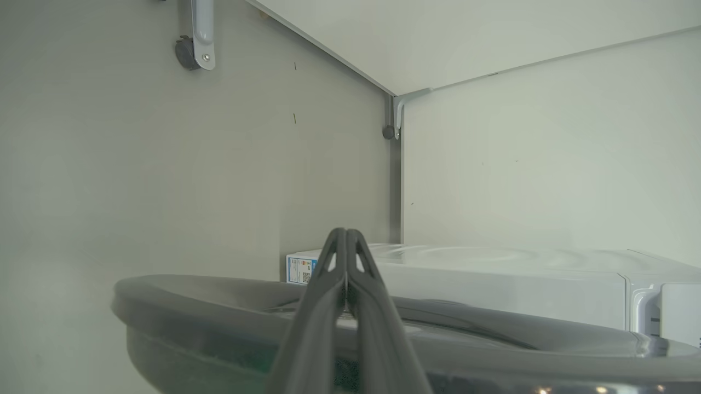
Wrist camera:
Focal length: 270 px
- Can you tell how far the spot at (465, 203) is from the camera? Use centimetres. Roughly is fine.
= 95
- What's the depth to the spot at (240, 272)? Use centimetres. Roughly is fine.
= 60
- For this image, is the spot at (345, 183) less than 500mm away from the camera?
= Nope
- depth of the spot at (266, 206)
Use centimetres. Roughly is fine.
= 66
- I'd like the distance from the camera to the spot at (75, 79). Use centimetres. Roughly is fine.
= 39
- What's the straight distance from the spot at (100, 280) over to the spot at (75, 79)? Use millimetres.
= 317
